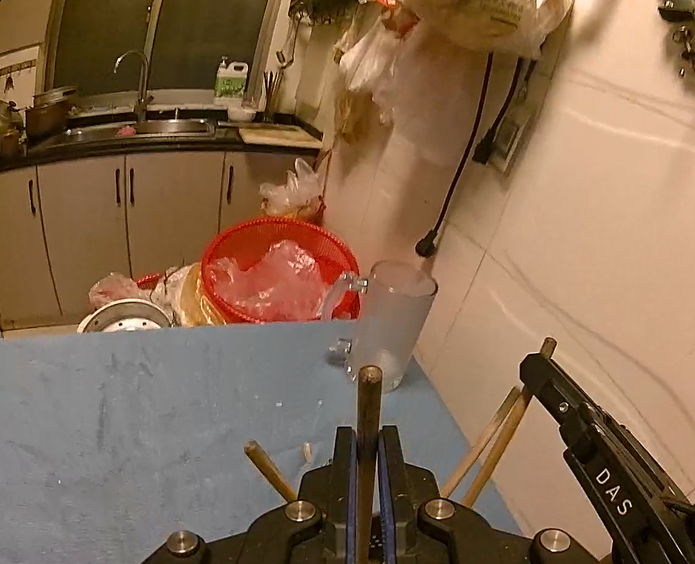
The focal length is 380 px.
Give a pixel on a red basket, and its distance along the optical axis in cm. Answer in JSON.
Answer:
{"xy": [275, 264], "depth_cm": 73.3}

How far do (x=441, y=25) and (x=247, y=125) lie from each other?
1.126 metres

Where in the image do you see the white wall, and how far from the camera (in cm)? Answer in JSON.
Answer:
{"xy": [667, 227], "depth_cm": 28.0}

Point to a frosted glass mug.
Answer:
(395, 319)

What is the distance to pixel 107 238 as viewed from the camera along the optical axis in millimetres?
1214

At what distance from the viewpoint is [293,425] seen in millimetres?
388

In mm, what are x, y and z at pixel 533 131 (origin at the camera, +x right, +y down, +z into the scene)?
(255, -222, 454)

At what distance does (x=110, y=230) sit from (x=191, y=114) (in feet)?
2.179

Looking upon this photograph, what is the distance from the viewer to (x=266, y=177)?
51.87 inches

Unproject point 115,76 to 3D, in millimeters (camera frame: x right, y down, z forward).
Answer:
(-1100, -1042, 1356)

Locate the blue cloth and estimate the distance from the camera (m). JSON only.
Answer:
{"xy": [86, 441], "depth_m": 0.294}

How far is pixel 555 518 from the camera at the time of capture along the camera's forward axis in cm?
37.4

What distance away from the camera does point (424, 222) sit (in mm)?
714

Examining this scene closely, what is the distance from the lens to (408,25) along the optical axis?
1.861 feet

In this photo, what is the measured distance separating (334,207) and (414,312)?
82.2 cm

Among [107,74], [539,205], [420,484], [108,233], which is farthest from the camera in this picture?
[107,74]

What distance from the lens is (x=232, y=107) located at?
4.936 ft

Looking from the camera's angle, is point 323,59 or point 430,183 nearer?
point 430,183

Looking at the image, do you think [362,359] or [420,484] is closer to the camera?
[420,484]

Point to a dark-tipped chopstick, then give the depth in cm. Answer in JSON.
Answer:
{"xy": [368, 405], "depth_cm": 10.2}

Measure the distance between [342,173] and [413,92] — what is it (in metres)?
0.589

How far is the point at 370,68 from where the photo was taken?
755mm
